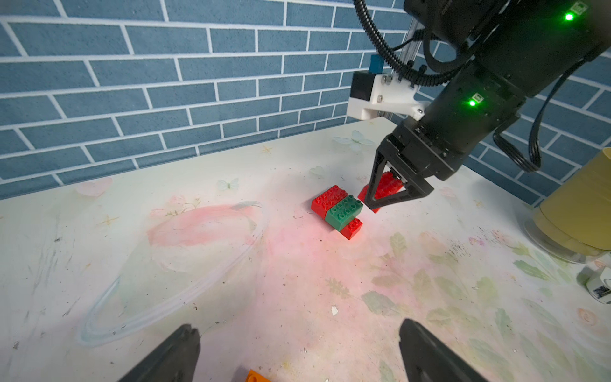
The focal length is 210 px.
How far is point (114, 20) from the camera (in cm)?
30.5
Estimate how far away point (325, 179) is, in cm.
45.4
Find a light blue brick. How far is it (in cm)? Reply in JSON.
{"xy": [45, 38], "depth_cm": 28.4}
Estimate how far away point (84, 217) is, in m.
0.332
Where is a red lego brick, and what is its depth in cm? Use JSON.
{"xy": [329, 198], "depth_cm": 36.7}
